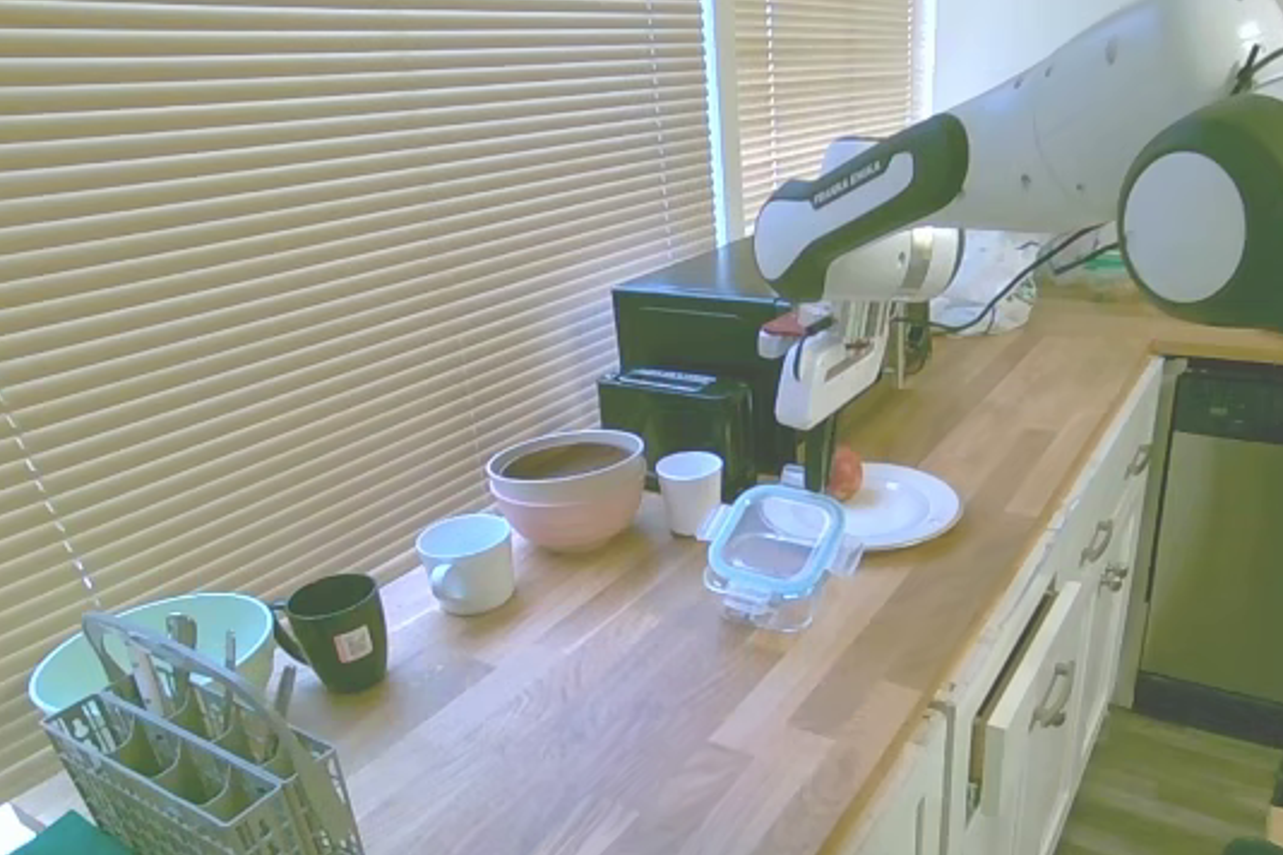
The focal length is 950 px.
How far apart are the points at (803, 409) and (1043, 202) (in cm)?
33.0
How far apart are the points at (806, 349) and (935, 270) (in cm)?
13.8
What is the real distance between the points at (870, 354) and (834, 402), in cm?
9.3
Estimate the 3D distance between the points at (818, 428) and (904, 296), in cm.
19.8
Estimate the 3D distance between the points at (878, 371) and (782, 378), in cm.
18.6
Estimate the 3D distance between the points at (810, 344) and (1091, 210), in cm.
33.0
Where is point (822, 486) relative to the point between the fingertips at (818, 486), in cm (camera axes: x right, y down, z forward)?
0.4, 0.1, -1.2
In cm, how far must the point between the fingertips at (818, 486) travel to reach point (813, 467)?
2.8
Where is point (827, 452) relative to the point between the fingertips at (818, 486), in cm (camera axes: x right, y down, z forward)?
0.7, -3.3, -3.6
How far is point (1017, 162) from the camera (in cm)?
58.6
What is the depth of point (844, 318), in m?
0.894
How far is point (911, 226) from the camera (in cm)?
66.2
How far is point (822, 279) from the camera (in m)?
0.763
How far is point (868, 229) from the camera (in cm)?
67.7
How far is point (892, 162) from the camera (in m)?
0.646
